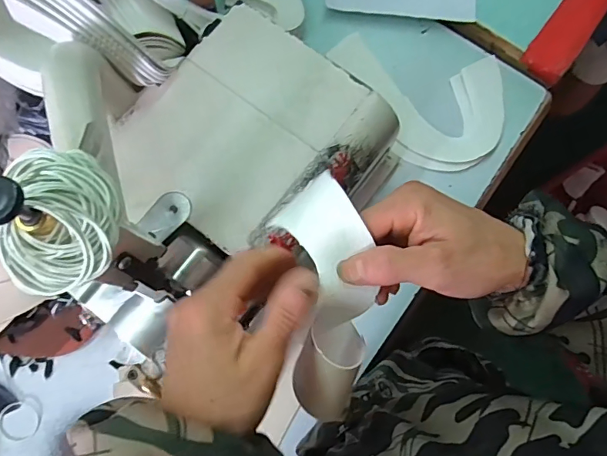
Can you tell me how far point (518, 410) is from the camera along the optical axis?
0.984 feet

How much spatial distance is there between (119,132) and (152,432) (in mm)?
332

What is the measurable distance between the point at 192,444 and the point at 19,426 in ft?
1.444

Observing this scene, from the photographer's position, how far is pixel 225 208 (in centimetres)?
43.5

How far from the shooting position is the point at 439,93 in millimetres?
616

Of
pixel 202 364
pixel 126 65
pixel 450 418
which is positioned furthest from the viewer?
pixel 126 65

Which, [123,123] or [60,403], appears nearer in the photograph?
[123,123]

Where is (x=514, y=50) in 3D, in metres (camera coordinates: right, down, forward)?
(0.292, -0.245, 0.623)

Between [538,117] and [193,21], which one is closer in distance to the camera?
[193,21]

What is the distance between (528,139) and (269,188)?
388 millimetres

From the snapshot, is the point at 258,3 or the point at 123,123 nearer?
the point at 123,123

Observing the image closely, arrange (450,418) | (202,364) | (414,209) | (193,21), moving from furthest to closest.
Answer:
(193,21)
(450,418)
(414,209)
(202,364)

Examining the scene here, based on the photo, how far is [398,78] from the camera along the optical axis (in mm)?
621

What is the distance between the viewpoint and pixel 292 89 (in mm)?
458

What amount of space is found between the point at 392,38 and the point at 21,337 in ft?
2.018

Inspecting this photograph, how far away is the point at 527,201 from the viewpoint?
0.987 feet

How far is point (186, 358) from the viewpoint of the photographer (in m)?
0.238

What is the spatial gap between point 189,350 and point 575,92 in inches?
46.02

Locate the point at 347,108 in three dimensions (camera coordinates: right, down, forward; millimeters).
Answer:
(44, -121, 457)

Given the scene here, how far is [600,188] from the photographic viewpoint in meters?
1.274

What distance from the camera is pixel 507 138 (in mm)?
603

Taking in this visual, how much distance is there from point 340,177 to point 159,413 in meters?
0.292

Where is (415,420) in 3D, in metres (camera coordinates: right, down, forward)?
(0.087, 0.149, 0.351)
